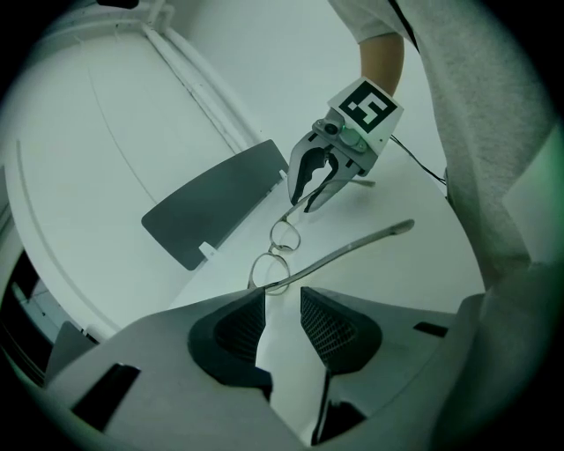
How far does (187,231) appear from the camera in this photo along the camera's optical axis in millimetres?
391

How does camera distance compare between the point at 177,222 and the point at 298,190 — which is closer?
the point at 298,190

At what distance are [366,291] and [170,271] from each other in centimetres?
60.5

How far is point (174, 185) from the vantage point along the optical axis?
47.2 centimetres

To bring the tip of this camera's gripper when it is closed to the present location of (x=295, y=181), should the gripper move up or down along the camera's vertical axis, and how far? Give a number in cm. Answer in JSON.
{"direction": "up", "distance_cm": 12.0}

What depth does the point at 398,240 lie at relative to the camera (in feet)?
0.407

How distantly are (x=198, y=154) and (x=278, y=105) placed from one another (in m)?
0.565

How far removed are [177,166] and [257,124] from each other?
1.856ft

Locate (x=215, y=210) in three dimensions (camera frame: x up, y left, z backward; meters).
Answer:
(0.051, 0.253, -0.474)

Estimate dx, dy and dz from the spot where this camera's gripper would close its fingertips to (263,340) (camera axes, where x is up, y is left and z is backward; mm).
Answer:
(-79, 29, -13)

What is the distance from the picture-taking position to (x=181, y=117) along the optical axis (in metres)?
0.496

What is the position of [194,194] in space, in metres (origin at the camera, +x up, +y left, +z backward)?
(0.107, 0.313, -0.419)

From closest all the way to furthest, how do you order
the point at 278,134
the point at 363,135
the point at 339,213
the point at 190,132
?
the point at 363,135 < the point at 339,213 < the point at 190,132 < the point at 278,134

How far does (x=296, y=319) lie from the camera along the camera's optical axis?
0.127 m

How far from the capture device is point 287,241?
254 millimetres

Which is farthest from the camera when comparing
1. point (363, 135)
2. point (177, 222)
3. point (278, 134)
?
point (278, 134)

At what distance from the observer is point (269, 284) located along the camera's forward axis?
0.194 meters

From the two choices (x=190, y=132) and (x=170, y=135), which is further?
(x=190, y=132)

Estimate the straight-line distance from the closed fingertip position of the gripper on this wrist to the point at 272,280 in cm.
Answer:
9.5

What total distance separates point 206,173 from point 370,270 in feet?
1.865

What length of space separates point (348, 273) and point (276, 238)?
179 millimetres

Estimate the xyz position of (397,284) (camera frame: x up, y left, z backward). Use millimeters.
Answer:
(-56, -106, -94)

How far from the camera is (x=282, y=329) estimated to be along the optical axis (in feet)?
0.408

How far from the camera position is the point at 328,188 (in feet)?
0.611

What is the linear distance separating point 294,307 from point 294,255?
8.8 centimetres

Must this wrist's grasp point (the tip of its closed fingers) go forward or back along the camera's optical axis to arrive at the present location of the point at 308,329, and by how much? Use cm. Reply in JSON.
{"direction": "back", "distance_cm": 2.1}

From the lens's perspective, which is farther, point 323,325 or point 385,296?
point 385,296
